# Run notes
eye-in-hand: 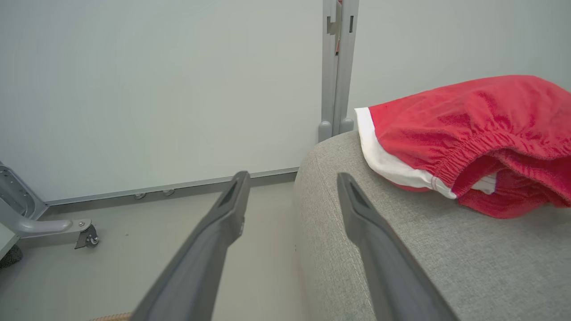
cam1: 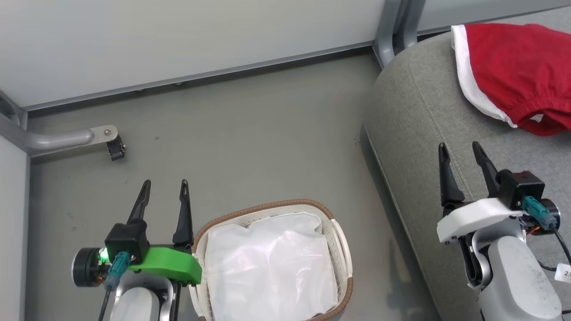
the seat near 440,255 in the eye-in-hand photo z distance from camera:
0.190 m
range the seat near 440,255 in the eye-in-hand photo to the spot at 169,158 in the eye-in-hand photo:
0.731 m
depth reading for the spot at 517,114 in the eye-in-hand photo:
0.170 m
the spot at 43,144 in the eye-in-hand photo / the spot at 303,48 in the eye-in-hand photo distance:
0.802 m
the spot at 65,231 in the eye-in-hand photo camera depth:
0.657 m
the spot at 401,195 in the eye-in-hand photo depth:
0.249 m
